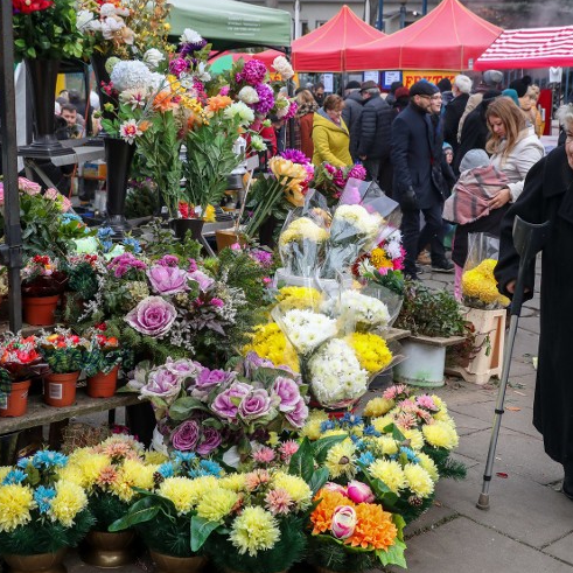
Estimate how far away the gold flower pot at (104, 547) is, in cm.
307.8
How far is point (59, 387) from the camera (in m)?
3.261
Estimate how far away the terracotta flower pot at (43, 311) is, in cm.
371.3
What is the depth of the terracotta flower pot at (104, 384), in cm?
339.1
